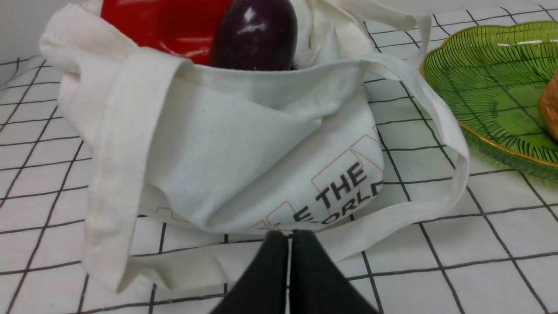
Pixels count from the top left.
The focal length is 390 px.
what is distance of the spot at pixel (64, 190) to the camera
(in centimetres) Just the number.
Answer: 33.1
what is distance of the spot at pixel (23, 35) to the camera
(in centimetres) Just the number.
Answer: 49.6
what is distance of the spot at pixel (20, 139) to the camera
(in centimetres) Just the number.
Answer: 38.6
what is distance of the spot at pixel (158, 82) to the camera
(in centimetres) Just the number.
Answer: 16.8
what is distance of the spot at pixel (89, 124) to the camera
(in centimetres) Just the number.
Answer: 18.5
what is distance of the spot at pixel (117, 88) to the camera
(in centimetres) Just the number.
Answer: 16.6
